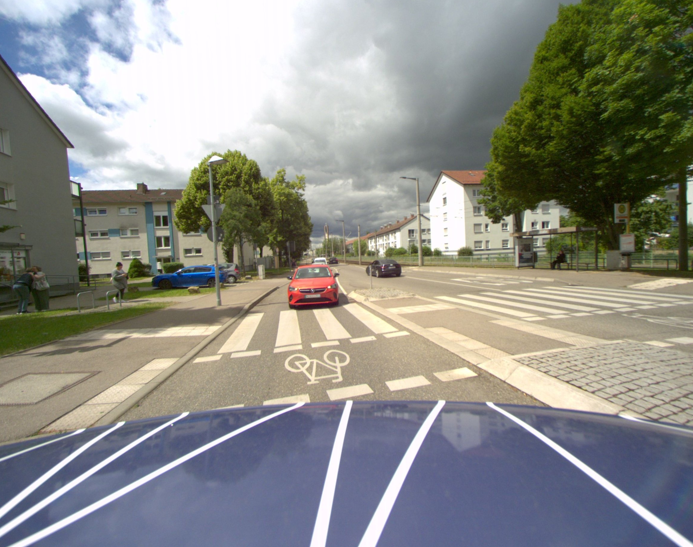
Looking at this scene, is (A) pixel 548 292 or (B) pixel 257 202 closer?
(A) pixel 548 292

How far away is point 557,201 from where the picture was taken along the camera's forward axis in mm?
15258

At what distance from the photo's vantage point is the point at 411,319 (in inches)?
276

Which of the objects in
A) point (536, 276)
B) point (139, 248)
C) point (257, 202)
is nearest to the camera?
point (536, 276)

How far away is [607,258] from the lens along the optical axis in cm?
1430

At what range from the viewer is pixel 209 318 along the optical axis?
8537 millimetres

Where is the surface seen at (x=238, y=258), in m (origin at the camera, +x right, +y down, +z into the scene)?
(-13.84, -1.98, 35.19)

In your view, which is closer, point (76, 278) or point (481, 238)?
point (76, 278)

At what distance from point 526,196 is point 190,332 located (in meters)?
18.7

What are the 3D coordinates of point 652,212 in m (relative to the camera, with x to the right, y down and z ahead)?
(25.11, -4.95, 21.82)

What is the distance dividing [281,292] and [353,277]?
29.6 ft

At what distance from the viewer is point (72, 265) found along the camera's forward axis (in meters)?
18.4

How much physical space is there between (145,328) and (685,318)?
13.0 metres

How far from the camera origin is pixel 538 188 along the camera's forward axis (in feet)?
51.6

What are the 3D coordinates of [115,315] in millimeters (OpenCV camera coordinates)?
(-7656, 1378, 9236)

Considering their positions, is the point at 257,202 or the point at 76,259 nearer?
the point at 76,259

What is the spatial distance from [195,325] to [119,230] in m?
35.4

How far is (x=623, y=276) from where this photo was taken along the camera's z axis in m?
12.2

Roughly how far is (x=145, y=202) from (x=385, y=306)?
120 feet

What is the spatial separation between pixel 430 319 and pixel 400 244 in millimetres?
67406

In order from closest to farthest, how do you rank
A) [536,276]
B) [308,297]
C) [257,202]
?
[308,297] → [536,276] → [257,202]

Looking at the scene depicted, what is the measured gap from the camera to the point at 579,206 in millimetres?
15210

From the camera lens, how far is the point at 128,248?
1323 inches
